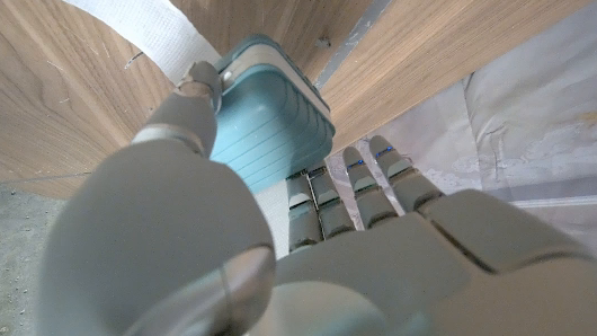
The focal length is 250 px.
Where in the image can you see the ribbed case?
(274, 120)

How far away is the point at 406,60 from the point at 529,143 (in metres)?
0.202

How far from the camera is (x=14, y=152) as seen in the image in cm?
35.5

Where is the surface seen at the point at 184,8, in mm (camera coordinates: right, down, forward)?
(-83, -106, 187)

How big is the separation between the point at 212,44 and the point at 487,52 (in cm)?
35.9

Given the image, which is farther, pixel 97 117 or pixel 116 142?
pixel 116 142

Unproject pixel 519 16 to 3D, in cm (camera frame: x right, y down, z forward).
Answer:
(24.8, -15.6, 27.3)

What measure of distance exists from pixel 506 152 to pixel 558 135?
0.061 m

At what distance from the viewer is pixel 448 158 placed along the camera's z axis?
0.442 meters

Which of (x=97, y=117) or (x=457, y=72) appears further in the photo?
(x=457, y=72)

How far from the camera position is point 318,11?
0.214 m

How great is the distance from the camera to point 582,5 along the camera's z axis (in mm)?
275

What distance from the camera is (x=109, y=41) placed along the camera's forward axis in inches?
7.99

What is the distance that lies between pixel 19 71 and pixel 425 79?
464 mm

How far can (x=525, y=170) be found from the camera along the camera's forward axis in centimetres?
33.7

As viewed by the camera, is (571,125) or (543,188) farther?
(543,188)

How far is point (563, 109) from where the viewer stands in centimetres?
29.8

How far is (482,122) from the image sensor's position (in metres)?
0.388
